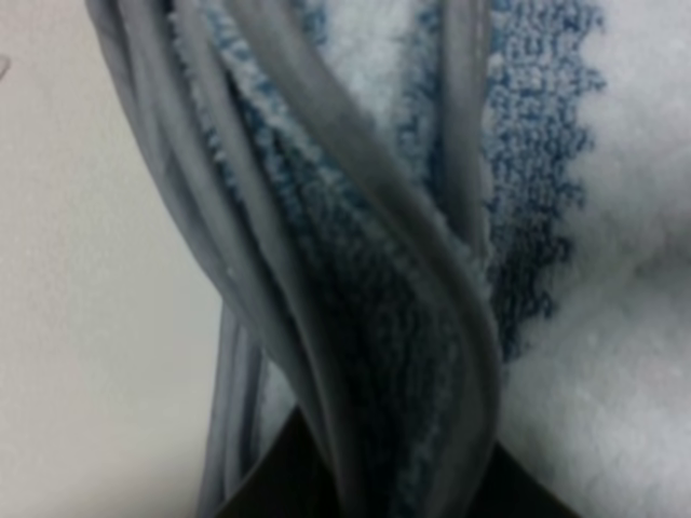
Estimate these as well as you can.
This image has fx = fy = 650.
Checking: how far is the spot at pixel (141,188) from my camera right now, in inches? Approximately 5 in
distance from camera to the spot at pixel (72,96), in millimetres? Approximately 115 mm
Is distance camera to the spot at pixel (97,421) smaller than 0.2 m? Yes
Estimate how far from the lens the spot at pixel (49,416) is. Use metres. Approximately 0.12 m
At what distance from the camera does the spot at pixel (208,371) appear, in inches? Approximately 5 in
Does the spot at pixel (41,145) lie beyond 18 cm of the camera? No
